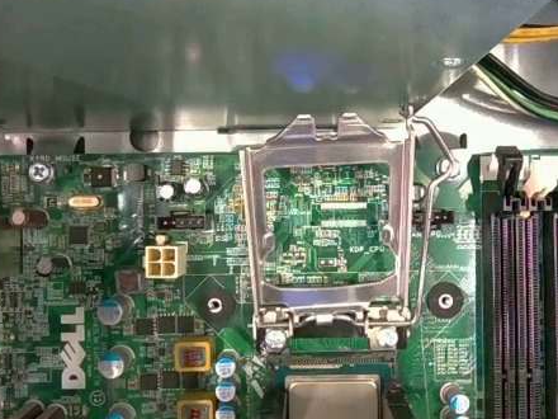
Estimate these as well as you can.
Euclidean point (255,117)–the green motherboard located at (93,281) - 75 mm
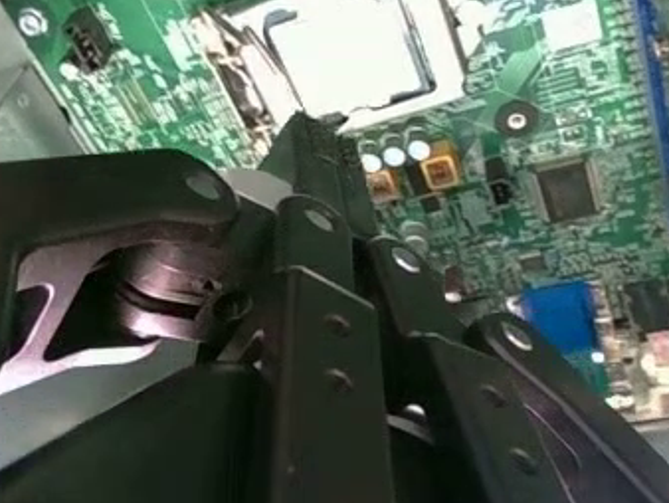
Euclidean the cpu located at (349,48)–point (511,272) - 102 mm
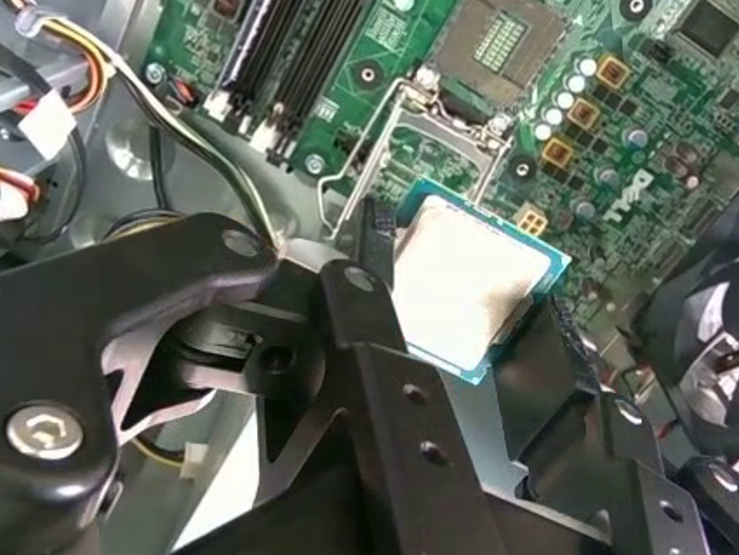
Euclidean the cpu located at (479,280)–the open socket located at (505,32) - 159 mm
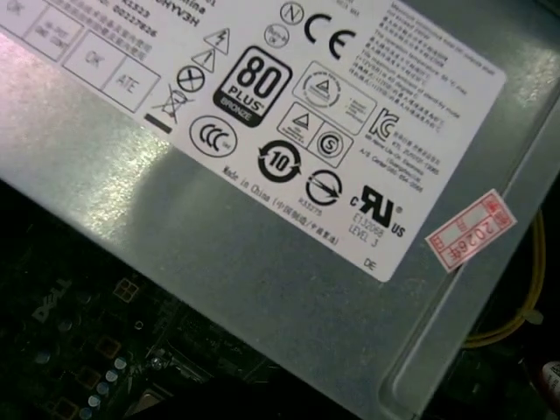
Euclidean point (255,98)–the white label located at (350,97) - 16 mm
